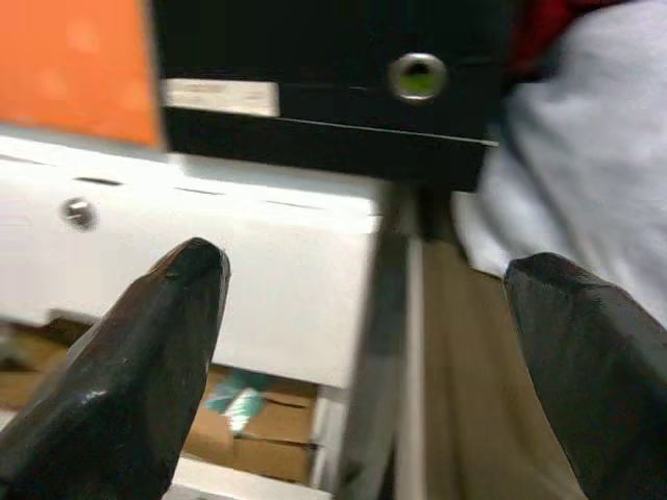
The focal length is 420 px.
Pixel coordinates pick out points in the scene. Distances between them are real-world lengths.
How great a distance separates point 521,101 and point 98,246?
0.313 meters

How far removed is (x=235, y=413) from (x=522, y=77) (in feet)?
1.315

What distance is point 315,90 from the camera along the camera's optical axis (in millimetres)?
227

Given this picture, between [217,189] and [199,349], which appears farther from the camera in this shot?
[217,189]

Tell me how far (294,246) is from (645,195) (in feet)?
0.625

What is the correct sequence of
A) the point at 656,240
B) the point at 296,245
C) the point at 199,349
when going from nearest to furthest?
the point at 199,349, the point at 656,240, the point at 296,245

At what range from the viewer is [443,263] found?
0.285 m

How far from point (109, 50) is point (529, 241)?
10.64 inches

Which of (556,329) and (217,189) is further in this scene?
(217,189)

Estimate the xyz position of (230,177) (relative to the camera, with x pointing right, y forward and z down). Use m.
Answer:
(-0.067, 0.281, -0.046)

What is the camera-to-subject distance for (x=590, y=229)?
0.214m

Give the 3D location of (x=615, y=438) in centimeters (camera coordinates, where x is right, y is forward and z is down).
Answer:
(4.3, 6.3, 2.9)

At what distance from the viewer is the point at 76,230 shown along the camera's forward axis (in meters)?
0.294

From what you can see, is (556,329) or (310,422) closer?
(556,329)

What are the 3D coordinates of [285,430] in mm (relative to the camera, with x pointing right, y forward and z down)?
(-47, 429, 188)

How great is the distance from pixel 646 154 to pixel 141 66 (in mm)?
268

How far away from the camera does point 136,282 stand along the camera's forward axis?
72 millimetres

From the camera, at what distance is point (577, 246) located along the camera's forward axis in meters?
0.221

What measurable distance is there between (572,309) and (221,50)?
217 millimetres

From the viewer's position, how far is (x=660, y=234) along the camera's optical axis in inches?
7.49

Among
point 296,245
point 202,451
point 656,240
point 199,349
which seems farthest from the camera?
point 202,451

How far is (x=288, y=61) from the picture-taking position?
0.222m

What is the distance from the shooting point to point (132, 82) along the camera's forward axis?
248 mm
